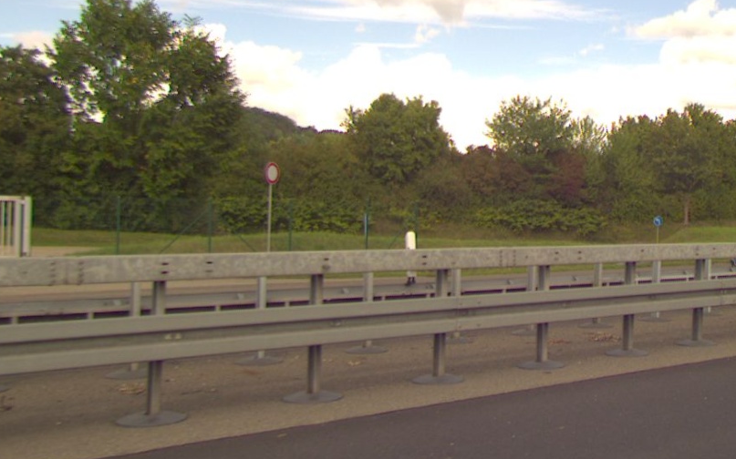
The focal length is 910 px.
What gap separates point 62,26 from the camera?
157ft

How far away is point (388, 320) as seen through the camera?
774 centimetres

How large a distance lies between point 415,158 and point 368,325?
214ft

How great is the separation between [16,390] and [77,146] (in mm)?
38850

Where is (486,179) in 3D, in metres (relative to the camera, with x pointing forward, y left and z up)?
(73.30, -9.74, 3.90)

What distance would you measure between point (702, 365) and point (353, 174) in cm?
6296

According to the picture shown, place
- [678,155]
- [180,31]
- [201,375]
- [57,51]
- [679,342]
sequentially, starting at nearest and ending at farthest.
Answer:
[201,375] < [679,342] < [57,51] < [180,31] < [678,155]

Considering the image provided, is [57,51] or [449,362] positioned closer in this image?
[449,362]

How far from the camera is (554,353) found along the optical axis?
30.8 feet

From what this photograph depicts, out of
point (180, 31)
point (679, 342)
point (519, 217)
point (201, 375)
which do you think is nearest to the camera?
point (201, 375)

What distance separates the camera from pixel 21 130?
4501cm

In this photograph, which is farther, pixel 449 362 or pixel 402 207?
pixel 402 207

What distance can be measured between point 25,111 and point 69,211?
6.71 meters

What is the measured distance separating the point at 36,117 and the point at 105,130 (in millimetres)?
3186

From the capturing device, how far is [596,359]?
30.8 feet

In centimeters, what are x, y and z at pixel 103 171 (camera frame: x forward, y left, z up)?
(4600, 1239, 268)

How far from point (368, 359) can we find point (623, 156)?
2792 inches

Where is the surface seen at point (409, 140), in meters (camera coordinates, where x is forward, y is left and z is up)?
(72.50, -3.48, 6.80)

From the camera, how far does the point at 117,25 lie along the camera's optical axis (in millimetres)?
45947

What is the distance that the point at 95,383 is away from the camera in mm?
8881

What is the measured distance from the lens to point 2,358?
616 cm

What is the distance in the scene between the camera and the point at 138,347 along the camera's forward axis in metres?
6.58

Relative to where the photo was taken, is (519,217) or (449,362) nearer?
(449,362)
